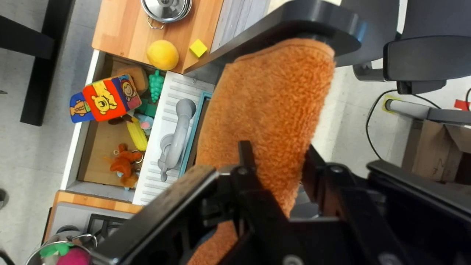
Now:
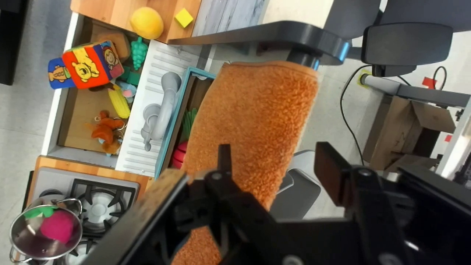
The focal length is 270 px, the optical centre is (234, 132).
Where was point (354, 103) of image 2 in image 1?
[381, 131]
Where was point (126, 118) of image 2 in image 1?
[143, 150]
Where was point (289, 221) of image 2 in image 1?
on the gripper
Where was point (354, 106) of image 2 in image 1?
[381, 133]
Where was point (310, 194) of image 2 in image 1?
hidden
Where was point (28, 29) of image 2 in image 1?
[59, 74]
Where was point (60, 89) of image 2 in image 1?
[80, 123]
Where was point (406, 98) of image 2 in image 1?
[438, 122]
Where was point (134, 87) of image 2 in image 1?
[152, 118]
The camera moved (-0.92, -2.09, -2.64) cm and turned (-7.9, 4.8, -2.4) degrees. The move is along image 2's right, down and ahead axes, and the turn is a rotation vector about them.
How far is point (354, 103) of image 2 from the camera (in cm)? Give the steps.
Same point in image 1: (381, 131)
Lens distortion: small
Corrected for the turn = (381, 131) rotated by (7.9, -4.8, 2.4) degrees = (355, 100)
Disparity in y = 100 - 103 = -3 px, too small to triangulate
Estimated depth ≈ 140.2 cm
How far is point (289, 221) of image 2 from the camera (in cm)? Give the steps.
Same point in image 1: it moves with the camera, so can't triangulate
Estimated depth ≈ 9.5 cm
